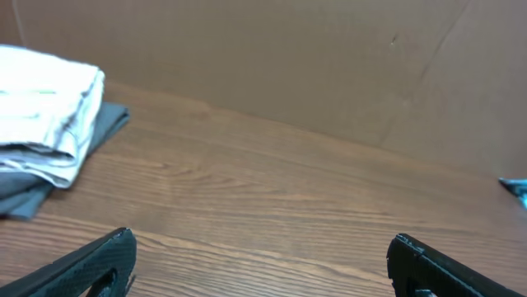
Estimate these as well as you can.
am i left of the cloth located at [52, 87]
No.
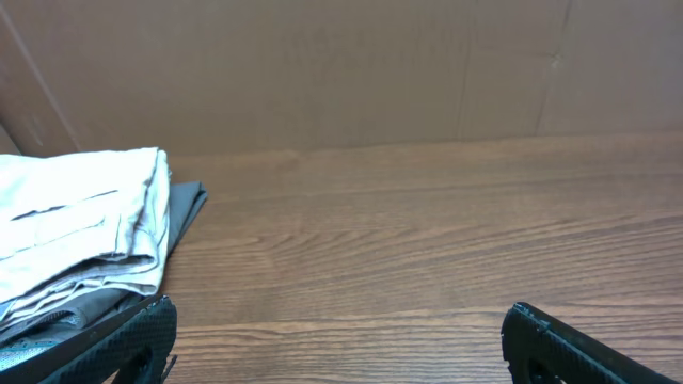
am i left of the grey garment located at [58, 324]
No.
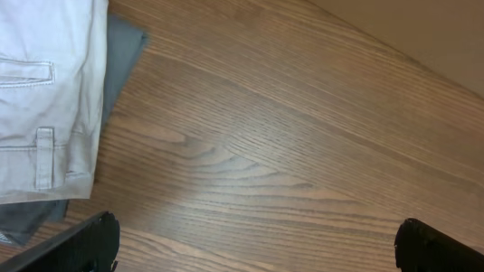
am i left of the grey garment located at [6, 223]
No.
